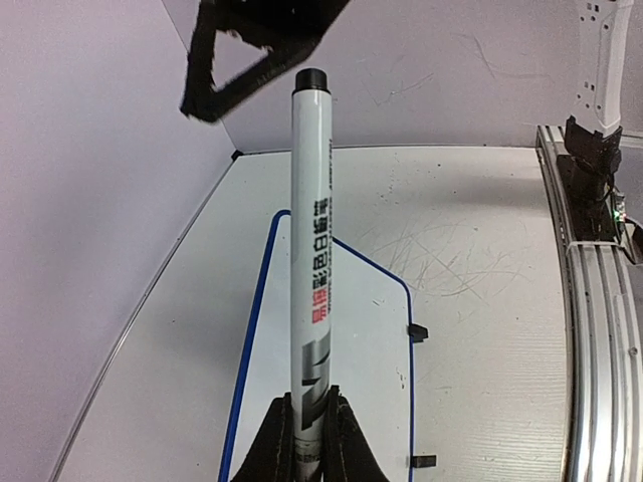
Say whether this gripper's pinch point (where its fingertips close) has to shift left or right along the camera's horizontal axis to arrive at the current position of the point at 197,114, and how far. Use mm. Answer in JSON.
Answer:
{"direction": "left", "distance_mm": 48}

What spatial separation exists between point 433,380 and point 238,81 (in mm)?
378

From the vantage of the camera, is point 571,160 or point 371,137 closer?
point 571,160

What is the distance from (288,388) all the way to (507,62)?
0.624 meters

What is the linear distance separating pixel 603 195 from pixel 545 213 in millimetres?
106

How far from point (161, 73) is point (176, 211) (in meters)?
0.309

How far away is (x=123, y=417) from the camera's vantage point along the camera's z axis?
44.4cm

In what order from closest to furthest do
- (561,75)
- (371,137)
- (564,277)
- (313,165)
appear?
(313,165), (564,277), (561,75), (371,137)

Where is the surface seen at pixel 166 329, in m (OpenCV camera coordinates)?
(-0.256, 0.166, 0.545)

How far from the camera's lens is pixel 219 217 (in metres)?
0.712

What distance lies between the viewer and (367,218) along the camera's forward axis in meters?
0.581

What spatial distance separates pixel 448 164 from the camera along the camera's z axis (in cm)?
61.0

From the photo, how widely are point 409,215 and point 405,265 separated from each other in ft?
0.336

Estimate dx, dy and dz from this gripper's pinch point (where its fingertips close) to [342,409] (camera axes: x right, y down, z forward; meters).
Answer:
(0.007, -0.007, -0.014)

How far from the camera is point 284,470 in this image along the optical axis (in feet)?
0.192

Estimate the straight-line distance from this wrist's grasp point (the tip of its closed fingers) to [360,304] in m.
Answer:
0.272

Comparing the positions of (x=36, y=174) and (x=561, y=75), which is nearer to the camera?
(x=36, y=174)

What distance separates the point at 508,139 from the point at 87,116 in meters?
0.817

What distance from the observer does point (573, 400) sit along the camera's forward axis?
11.24 inches

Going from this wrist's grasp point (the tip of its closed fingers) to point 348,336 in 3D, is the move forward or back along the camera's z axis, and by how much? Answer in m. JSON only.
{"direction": "forward", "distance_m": 0.233}

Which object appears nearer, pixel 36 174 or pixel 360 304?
pixel 360 304

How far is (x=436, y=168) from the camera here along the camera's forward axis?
614 mm

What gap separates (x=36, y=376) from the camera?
1.367 ft

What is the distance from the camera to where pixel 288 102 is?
2.415 ft

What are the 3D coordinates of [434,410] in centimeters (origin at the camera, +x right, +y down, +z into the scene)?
(14.1, 20.3, 34.4)

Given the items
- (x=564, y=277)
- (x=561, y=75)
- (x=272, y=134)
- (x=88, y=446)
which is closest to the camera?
(x=564, y=277)

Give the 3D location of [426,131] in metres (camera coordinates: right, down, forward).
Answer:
(0.240, -0.219, 0.675)
